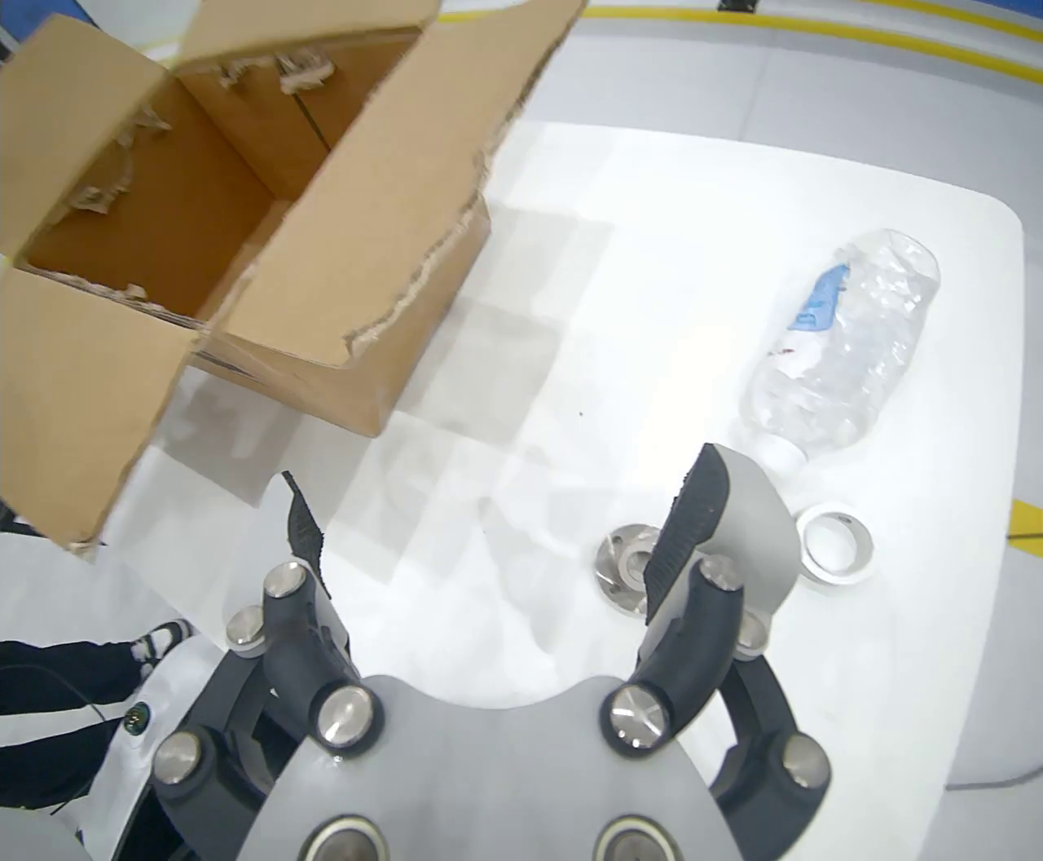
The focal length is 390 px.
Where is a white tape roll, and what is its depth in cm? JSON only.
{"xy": [834, 536], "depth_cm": 23.1}
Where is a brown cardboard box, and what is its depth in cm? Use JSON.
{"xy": [258, 216], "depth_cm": 46.7}
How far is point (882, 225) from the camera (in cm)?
28.1
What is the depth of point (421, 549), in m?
0.30
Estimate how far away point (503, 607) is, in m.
0.27
